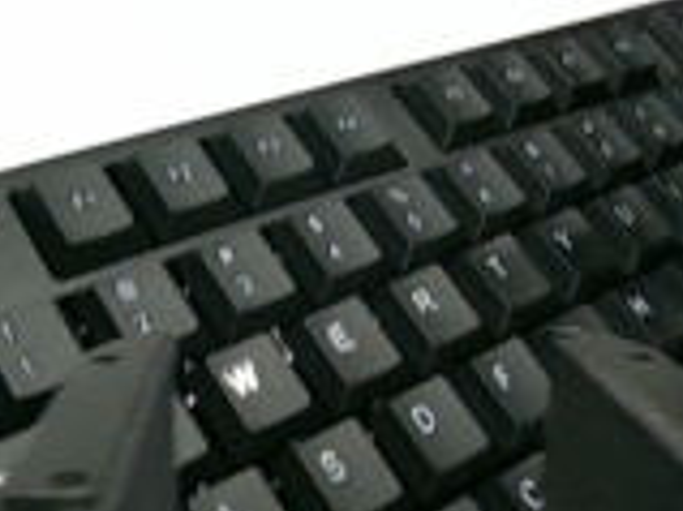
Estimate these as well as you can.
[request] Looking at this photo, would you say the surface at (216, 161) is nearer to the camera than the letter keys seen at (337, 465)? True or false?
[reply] False
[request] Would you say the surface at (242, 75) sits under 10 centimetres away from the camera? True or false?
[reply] False
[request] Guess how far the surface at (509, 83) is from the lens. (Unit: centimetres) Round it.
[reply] 21 centimetres
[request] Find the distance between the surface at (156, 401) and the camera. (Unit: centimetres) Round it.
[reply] 9 centimetres
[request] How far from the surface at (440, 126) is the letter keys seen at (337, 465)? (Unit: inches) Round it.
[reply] 3 inches
